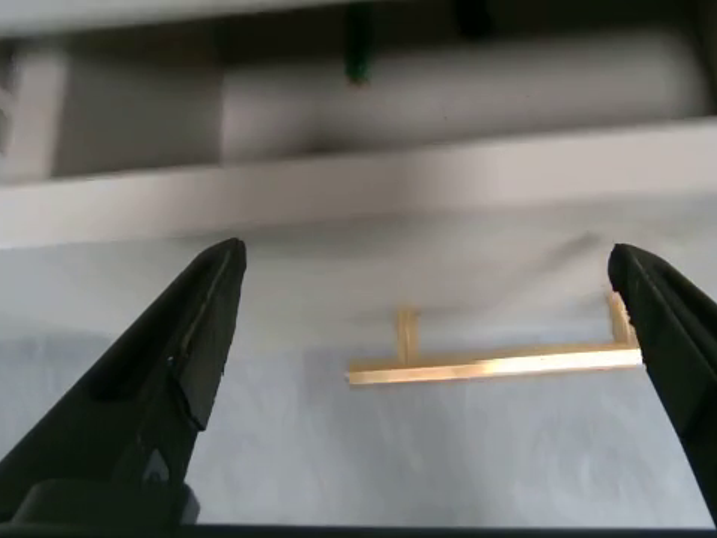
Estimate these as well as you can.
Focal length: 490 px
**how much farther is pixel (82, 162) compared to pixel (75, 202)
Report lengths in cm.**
5.3

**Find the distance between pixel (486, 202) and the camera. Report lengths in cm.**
12.1

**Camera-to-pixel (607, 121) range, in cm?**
30.6

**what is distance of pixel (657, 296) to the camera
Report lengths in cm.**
10.1

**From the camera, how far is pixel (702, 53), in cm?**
27.8

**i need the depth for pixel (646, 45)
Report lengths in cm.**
30.0

